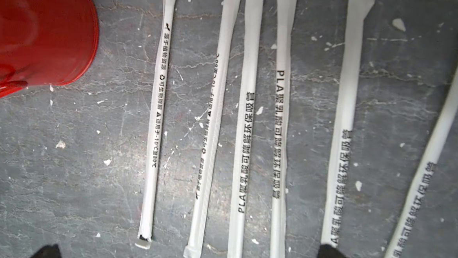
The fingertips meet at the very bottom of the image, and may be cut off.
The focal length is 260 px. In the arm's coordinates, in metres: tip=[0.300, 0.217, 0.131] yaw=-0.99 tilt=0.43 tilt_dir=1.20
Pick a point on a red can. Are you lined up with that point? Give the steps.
Red can: at (21, 39)
Spot straight below the gripper: (232, 158)
Offset right in the image ~ -0.121 m
Offset up in the image ~ 0.080 m
Image right, in the arm's axes = (cos(yaw), sin(yaw)) = (cos(-0.99), sin(-0.99)) = (0.549, -0.836)
Image up, in the arm's axes = (-sin(yaw), cos(yaw)) = (0.836, 0.549)
Move = offset right * image right + offset up * image up = -0.121 * (0.549, -0.836) + 0.080 * (0.836, 0.549) = (0.000, 0.145) m
Target = tip + move = (0.300, 0.217) + (0.000, 0.145) = (0.300, 0.362) m
Length of the move = sqrt(0.000**2 + 0.145**2) = 0.145 m
Lined up (within 0.02 m)? 0.145 >= 0.02, so no
